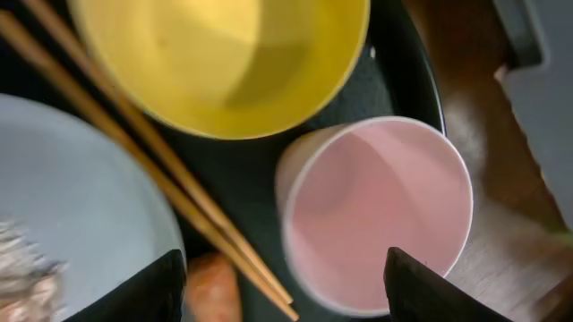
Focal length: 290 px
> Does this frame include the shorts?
no
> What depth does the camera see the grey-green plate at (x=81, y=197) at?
approximately 163 millimetres
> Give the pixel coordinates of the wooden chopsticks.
(x=158, y=144)
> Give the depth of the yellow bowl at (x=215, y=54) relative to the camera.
approximately 165 millimetres
